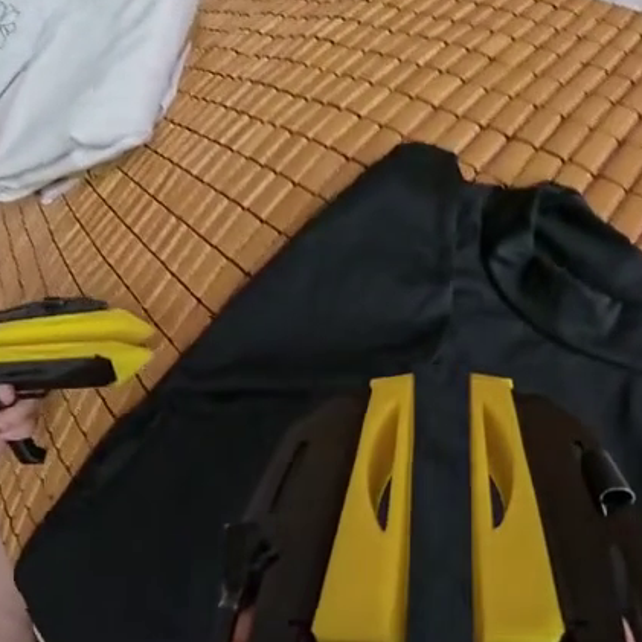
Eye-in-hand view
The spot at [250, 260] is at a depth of 343mm.
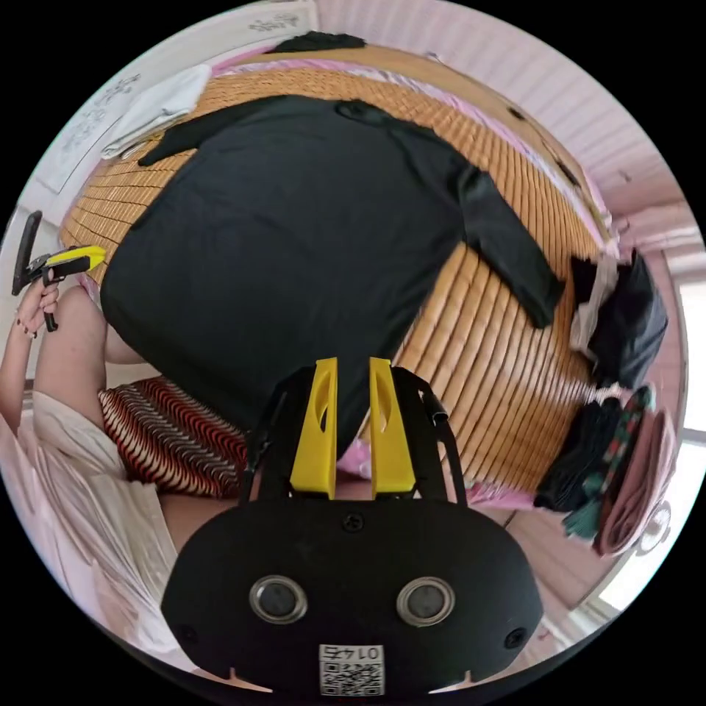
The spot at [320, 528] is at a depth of 41mm.
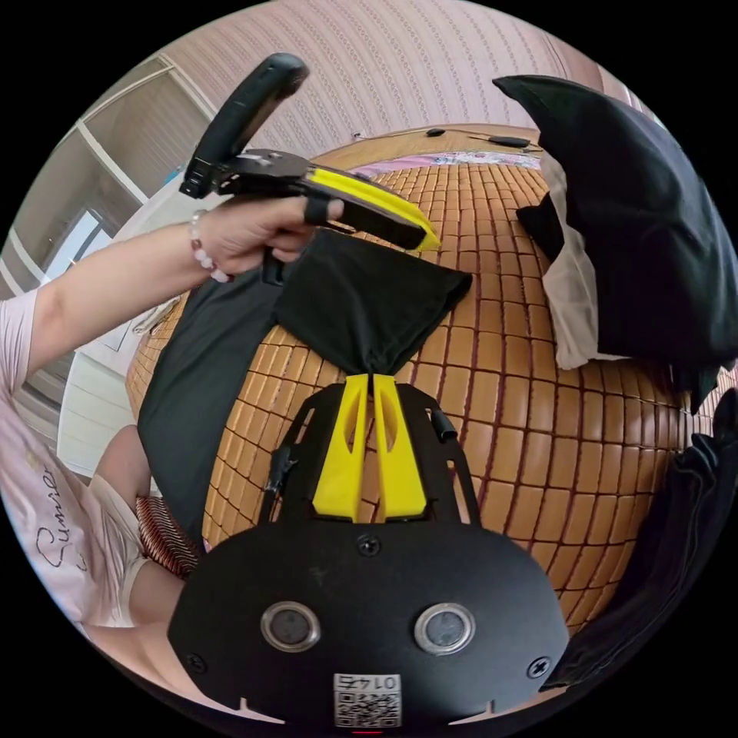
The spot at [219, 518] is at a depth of 192mm.
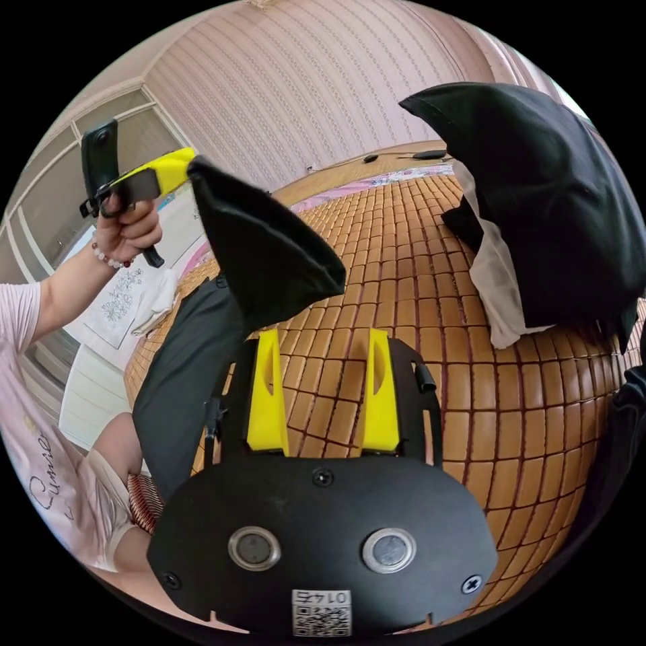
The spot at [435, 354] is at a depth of 153mm.
